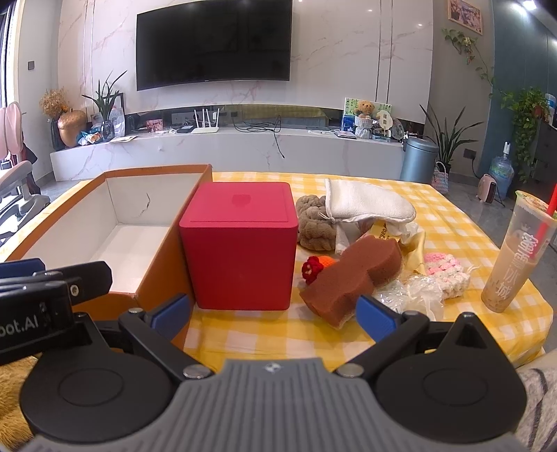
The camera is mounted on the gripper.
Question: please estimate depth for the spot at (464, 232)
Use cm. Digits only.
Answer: 47.3

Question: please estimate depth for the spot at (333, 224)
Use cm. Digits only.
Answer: 38.6

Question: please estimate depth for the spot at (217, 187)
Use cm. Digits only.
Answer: 32.0

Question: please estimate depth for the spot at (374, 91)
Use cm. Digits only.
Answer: 169.5

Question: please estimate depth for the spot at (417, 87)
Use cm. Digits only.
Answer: 163.4

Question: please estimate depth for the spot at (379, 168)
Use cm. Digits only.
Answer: 177.4

